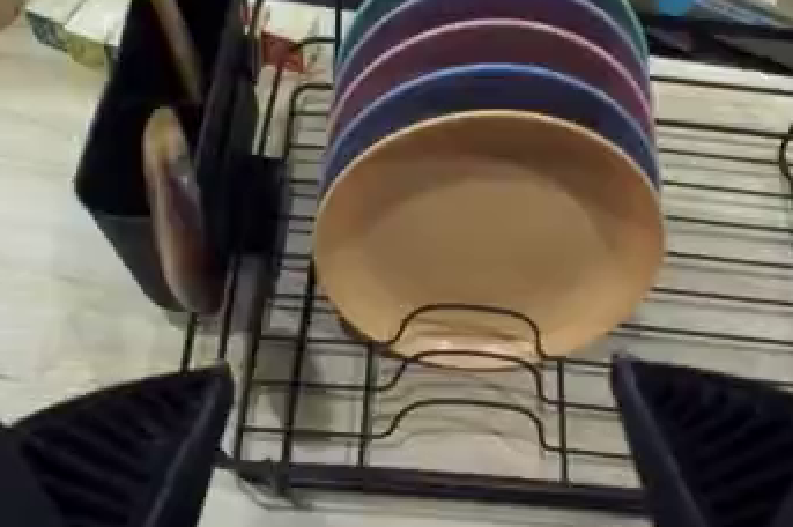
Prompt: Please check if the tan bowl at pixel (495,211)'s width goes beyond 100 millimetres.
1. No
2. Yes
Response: 2

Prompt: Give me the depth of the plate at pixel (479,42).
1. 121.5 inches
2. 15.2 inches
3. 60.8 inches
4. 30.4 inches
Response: 2

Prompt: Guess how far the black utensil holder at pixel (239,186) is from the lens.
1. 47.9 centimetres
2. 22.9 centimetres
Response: 1

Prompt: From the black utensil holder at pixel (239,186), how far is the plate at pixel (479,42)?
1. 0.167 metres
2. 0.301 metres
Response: 1

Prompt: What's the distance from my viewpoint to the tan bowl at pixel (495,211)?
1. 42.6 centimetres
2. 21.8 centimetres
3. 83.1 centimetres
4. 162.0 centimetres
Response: 1

